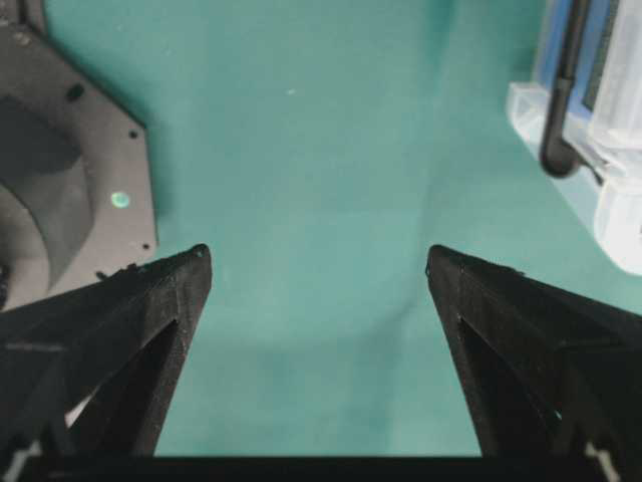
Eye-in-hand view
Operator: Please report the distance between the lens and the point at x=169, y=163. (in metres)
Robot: Roughly 0.415 m from the viewpoint.
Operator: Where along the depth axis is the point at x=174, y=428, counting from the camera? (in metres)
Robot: Around 0.534 m.
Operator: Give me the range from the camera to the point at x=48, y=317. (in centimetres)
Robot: Depth: 10.7 cm.
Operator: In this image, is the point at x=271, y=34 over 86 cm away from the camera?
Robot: nope
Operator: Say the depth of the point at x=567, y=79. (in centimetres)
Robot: That's 28.5 cm.
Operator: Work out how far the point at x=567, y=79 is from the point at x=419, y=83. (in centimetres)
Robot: 12.1 cm
